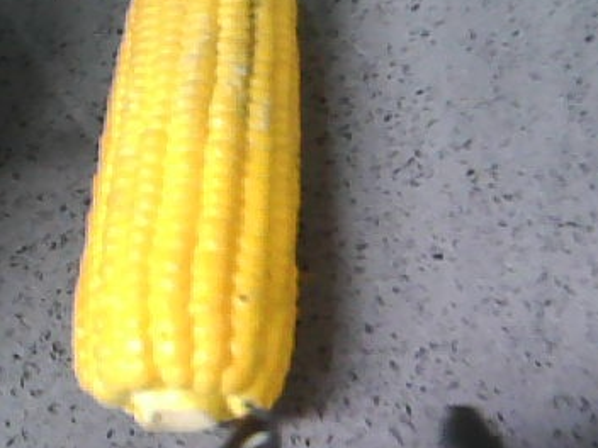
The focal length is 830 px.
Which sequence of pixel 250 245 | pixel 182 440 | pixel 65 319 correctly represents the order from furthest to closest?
pixel 65 319 → pixel 182 440 → pixel 250 245

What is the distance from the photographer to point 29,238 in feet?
0.80

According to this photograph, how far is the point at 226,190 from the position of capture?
0.18 meters

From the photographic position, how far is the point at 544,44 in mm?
241

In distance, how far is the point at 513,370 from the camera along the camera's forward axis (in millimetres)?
200

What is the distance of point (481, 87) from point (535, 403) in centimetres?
9.3

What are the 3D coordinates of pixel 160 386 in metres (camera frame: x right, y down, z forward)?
(-0.028, 0.033, 0.173)

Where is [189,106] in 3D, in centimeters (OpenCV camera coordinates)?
(-2.5, -2.7, 19.3)

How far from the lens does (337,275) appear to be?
22.0cm

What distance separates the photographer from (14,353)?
227 mm

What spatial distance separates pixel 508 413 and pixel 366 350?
0.04 meters

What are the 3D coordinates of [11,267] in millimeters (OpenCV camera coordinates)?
(-80, 12, 239)

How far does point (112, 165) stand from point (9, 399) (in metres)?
0.07

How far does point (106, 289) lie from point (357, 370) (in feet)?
0.22

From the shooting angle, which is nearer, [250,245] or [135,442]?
[250,245]

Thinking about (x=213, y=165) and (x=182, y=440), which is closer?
(x=213, y=165)

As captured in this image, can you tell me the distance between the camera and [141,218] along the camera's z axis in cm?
18.2

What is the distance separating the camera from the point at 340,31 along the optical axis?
256mm

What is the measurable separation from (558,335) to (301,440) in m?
0.07

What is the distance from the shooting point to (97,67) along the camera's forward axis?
26.8 centimetres

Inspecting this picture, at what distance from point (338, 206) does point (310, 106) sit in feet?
0.12

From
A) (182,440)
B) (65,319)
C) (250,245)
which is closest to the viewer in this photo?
(250,245)

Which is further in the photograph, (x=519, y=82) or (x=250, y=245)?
(x=519, y=82)
